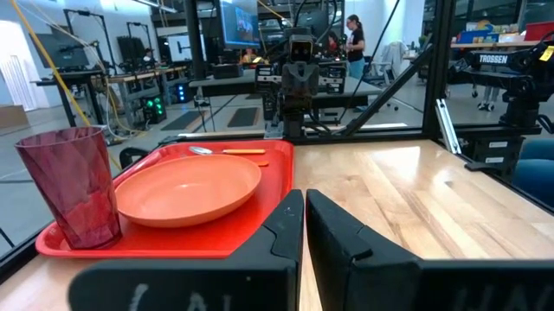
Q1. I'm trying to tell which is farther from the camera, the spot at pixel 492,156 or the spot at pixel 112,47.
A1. spot at pixel 112,47

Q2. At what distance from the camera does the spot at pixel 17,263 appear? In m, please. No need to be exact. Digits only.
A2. 0.4

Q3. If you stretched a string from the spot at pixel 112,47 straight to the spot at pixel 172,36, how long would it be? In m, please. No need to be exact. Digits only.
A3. 1.1

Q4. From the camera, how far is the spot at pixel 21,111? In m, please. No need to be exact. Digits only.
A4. 4.8

